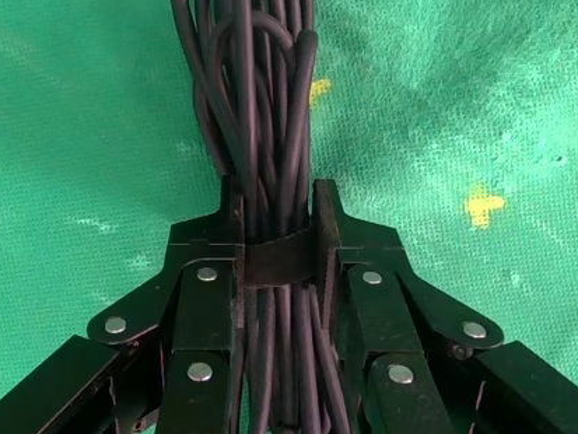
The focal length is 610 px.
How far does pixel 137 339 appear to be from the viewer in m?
0.10

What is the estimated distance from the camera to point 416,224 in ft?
0.59

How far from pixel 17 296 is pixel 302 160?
3.70 inches

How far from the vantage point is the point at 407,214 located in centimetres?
18.1

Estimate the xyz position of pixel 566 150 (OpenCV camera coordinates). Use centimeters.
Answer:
(8.0, -2.0, 18.2)

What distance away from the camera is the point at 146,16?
168 millimetres

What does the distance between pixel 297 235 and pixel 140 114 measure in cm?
5.9

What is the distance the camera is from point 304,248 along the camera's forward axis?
152 millimetres

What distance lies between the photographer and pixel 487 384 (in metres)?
0.10

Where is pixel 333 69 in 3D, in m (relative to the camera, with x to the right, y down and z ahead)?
(0.012, -0.042, 0.174)

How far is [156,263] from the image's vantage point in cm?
17.7

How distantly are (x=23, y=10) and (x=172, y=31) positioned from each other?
43mm

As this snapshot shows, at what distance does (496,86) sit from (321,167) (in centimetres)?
5.5

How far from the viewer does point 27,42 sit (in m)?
0.17

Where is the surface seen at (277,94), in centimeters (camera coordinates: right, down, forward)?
(-0.3, -3.1, 15.4)

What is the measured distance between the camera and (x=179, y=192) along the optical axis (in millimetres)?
175

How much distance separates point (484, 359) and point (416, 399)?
0.76 inches

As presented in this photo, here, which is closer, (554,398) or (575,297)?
(554,398)

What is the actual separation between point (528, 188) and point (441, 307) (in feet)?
0.27

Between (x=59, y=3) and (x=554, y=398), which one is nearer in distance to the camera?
(x=554, y=398)

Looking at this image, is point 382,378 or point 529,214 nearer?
point 382,378
